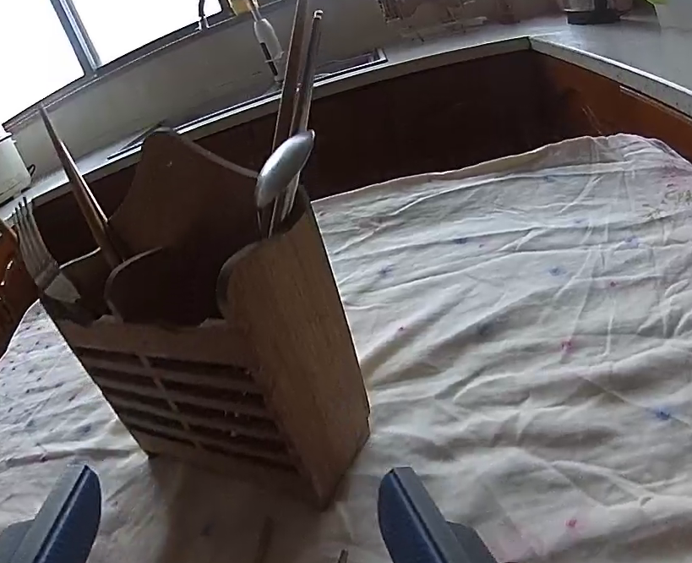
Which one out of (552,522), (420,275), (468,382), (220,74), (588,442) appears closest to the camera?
(552,522)

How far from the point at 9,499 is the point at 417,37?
5.113ft

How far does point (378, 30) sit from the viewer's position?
1572 millimetres

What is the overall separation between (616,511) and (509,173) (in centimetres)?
38.2

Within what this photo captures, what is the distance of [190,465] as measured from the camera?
293 mm

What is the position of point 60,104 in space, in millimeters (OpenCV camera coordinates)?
(-1090, -742, 1763)

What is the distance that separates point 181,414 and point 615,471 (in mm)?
224

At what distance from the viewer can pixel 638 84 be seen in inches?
24.34

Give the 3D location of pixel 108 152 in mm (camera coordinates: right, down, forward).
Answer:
(-747, -437, 1528)

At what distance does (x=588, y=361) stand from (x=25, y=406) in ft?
1.531

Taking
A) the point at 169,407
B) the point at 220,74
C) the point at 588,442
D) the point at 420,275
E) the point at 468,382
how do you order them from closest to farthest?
the point at 588,442 < the point at 169,407 < the point at 468,382 < the point at 420,275 < the point at 220,74

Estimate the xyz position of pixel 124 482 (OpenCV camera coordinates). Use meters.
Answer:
(-0.139, 0.128, 0.293)

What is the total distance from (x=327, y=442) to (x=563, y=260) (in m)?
0.238

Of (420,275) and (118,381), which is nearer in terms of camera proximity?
(118,381)

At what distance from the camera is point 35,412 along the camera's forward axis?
1.300 feet

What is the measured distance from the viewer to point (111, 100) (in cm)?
176.0

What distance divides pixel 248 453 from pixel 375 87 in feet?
3.525

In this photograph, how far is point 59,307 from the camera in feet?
0.847

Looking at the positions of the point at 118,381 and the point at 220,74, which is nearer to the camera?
the point at 118,381

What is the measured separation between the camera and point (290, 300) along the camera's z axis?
217 millimetres

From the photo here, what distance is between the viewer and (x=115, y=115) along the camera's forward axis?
70.19 inches

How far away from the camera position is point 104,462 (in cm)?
31.5

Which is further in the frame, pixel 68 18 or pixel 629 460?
pixel 68 18
